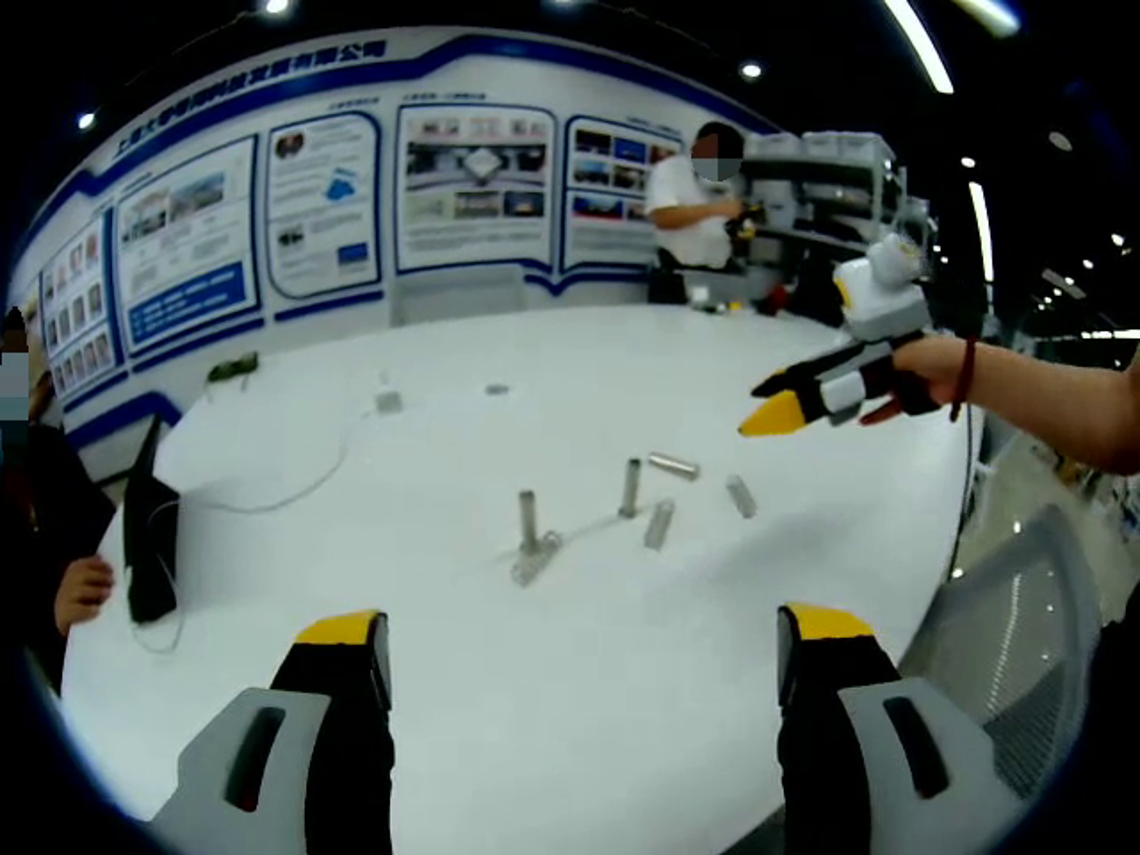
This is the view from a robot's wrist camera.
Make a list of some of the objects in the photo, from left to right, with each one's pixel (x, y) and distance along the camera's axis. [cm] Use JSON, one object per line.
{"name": "metal cylinder", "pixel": [526, 499], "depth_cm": 27.0}
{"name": "metal cylinder", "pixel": [633, 469], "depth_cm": 31.5}
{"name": "metal cylinder", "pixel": [663, 513], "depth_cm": 34.4}
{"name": "metal cylinder", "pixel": [686, 471], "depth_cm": 39.5}
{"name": "metal cylinder", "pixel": [740, 494], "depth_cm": 35.9}
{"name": "small white box", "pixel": [779, 145], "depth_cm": 176.7}

